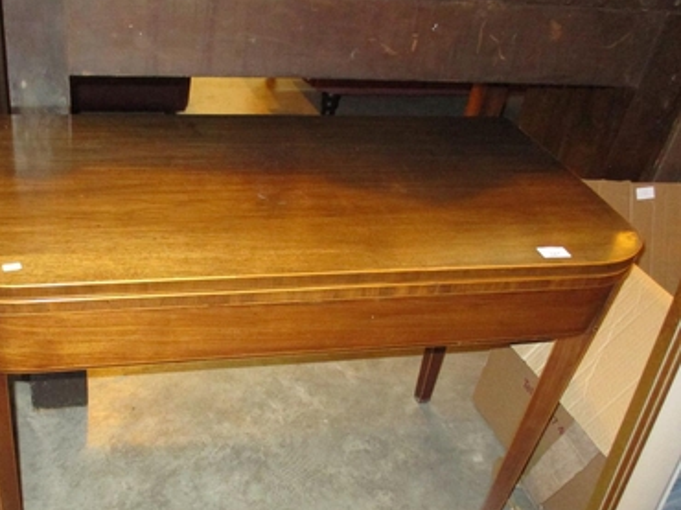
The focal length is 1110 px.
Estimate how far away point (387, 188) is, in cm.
169.9
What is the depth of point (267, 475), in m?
2.15
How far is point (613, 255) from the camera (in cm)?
159.6
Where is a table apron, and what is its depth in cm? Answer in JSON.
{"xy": [265, 326], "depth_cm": 153.5}
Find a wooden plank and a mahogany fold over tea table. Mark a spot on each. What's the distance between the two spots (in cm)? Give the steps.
Wooden plank: at (350, 37), depth ≈ 189.1 cm
Mahogany fold over tea table: at (254, 258), depth ≈ 150.5 cm
Gap in the image plane ≈ 42.9 cm
Depth gap = 189.1 - 150.5 = 38.6 cm
Straight-line distance = sqrt(gap in the image plane^2 + depth gap^2) = sqrt(42.9^2 + 38.6^2) = 57.7 cm
